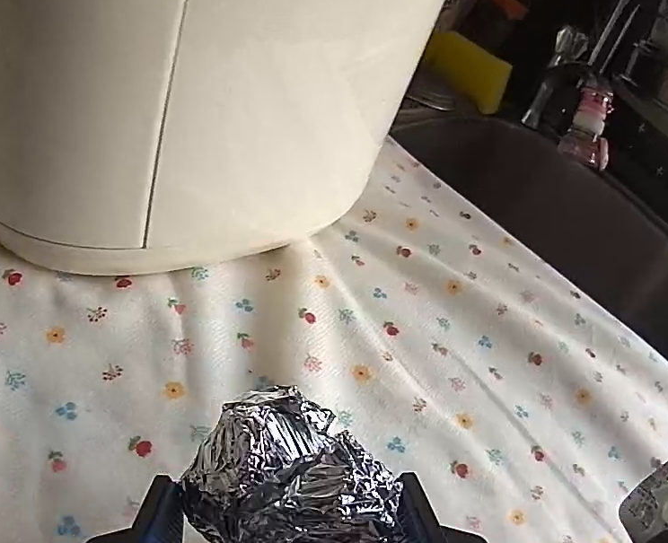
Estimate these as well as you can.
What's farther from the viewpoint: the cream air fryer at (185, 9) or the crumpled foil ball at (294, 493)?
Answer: the cream air fryer
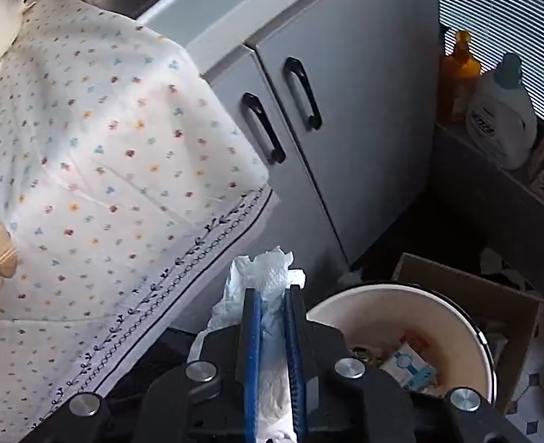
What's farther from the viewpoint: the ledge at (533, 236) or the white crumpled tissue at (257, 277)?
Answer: the ledge
